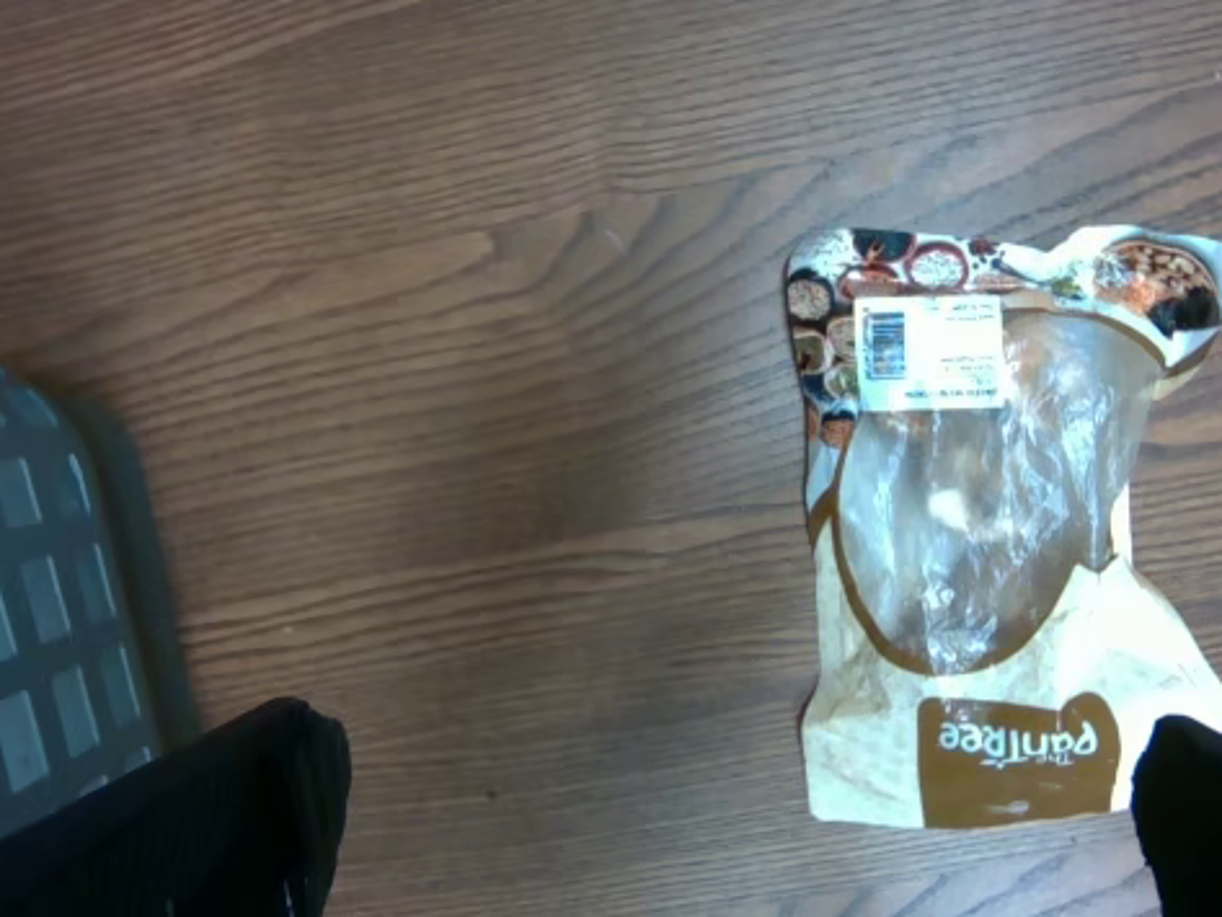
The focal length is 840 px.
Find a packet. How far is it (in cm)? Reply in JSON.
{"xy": [990, 352], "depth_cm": 27.8}
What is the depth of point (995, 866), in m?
0.333
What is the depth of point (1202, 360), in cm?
31.5
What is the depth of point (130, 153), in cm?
31.8
